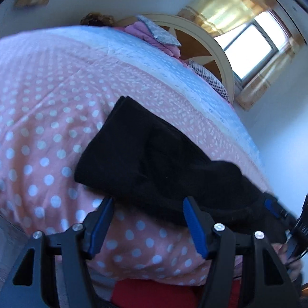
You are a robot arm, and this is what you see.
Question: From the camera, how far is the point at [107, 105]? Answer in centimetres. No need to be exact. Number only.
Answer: 19

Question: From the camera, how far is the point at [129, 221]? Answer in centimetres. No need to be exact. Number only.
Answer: 12

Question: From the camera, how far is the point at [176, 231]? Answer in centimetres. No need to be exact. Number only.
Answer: 13

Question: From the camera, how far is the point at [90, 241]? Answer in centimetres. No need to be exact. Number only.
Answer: 6

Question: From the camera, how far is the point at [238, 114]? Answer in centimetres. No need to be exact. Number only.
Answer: 184

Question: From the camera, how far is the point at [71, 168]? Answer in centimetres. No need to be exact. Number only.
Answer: 11

